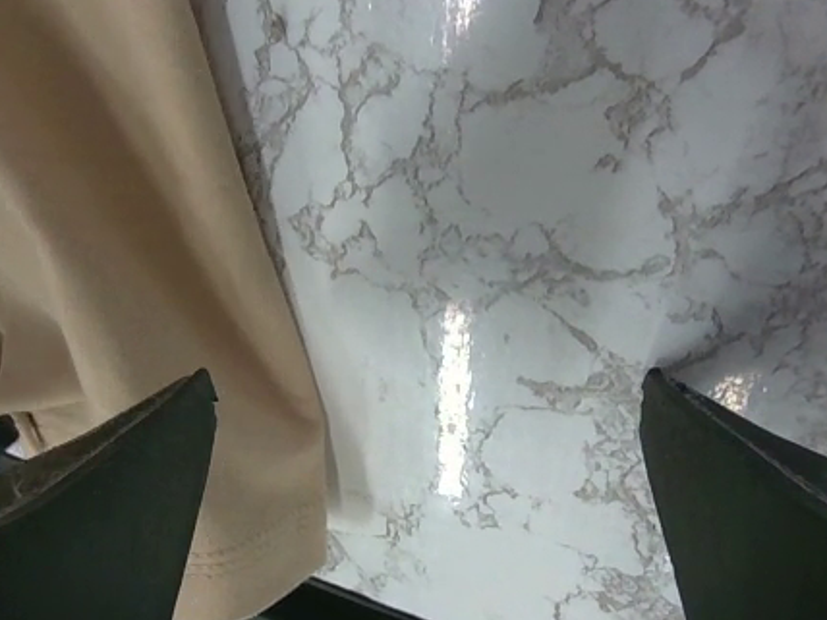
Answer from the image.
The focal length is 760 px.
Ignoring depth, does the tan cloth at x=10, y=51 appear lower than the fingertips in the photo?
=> no
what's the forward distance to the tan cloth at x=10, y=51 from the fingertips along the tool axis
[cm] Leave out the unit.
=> 5.8
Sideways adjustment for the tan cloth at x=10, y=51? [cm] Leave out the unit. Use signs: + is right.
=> -8.6
